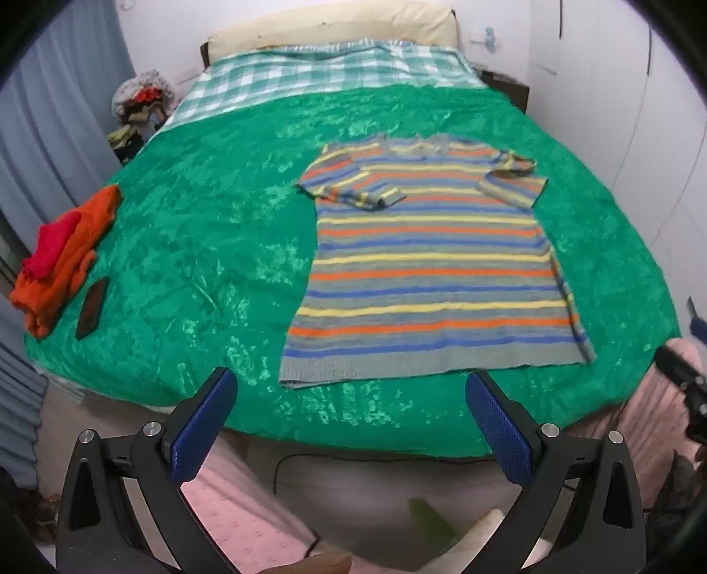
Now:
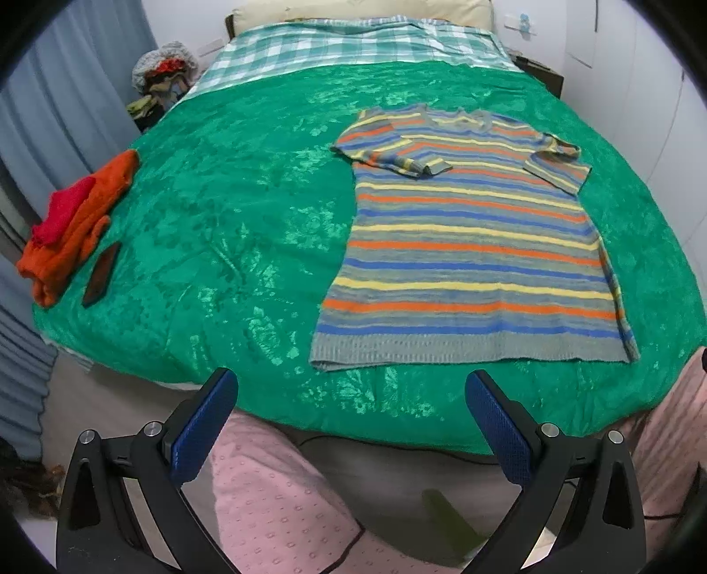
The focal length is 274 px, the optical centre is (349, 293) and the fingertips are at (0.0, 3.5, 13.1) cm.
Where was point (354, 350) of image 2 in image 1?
[316, 370]
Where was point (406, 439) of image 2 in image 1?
[366, 445]
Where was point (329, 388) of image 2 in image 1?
[297, 403]
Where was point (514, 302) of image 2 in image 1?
[460, 319]
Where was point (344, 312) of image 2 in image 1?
[307, 338]
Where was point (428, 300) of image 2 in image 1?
[380, 323]
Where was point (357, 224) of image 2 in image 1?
[318, 258]
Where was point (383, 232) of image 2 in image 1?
[340, 264]
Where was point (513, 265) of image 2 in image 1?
[462, 284]
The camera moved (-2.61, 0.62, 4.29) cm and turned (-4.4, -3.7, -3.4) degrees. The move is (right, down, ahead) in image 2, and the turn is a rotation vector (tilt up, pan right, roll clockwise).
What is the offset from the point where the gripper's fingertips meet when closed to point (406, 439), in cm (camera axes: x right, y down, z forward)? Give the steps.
Same point in image 1: (366, 445)
Lens distortion: too large to triangulate
Depth by eye ≈ 22.3 cm
Right of the camera ≈ 5.2 cm
Down from the camera ≈ 13.5 cm
From the fingertips = (right, down, depth) − fingertips = (5.2, 13.5, 22.3) − (0.0, 3.5, 13.1) = (5.2, 10.0, 9.2) cm
Between the fingers? no
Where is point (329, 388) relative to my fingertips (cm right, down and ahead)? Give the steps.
Same point in image 1: (297, 403)
Lens distortion: too large to triangulate
Depth by eye ≈ 24.0 cm
Right of the camera ≈ -1.9 cm
Down from the camera ≈ 8.7 cm
From the fingertips = (right, down, depth) − fingertips = (-1.9, 8.7, 24.0) − (0.0, 3.5, 13.1) = (-1.9, 5.2, 10.9) cm
Between the fingers? no
